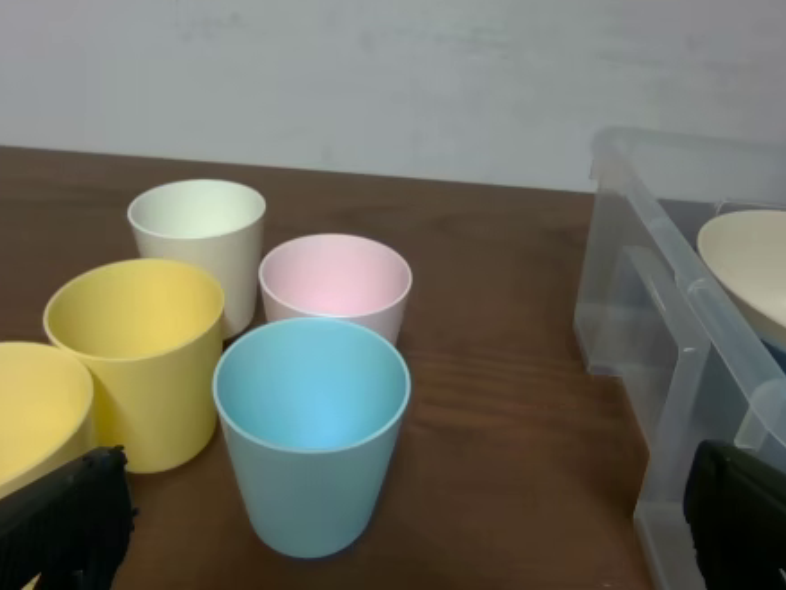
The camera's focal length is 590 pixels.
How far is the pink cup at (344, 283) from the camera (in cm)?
30.5
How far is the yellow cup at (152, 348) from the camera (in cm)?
29.1
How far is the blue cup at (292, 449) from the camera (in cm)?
25.6
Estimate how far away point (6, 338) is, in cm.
35.8
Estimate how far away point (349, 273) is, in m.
0.334
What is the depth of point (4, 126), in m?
0.596
